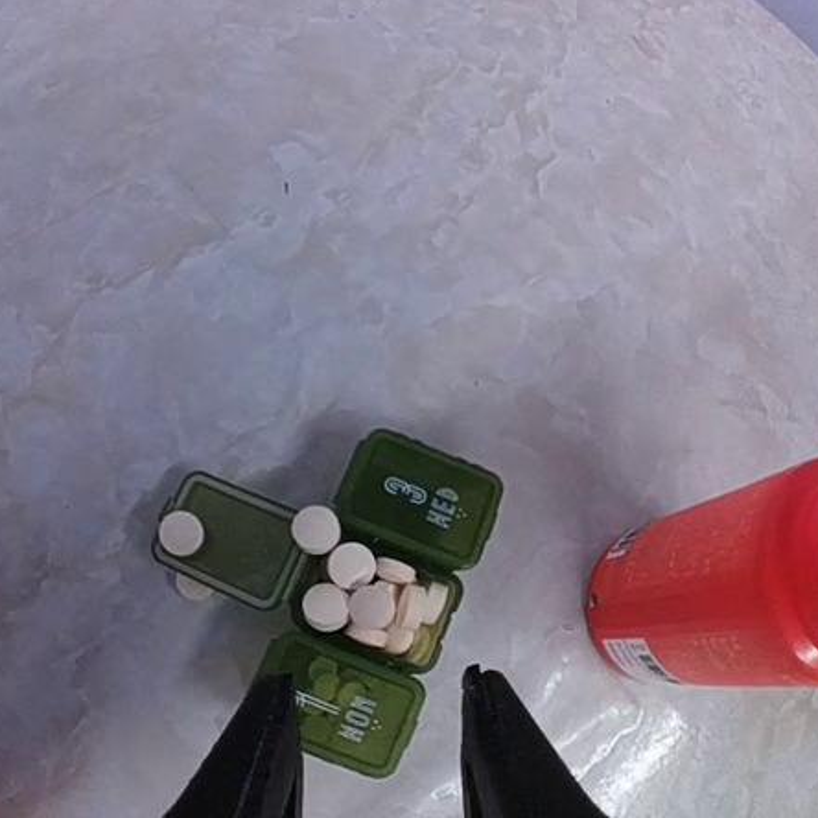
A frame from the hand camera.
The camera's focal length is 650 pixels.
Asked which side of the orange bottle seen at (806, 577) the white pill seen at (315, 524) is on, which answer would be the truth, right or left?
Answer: left
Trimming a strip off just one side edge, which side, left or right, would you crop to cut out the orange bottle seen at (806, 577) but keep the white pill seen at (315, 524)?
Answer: right
